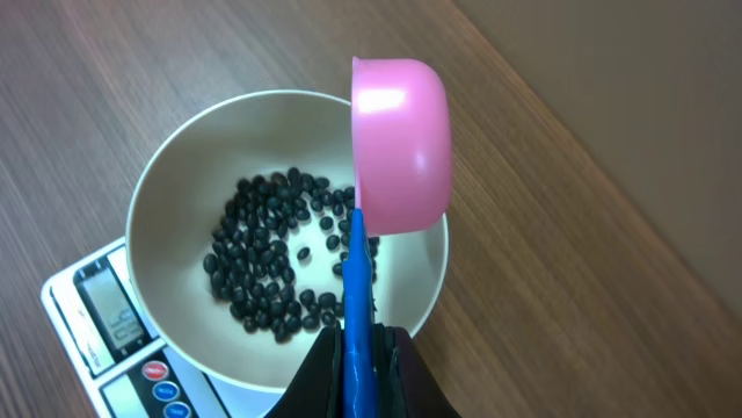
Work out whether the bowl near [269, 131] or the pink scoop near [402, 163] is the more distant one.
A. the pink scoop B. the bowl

B. the bowl

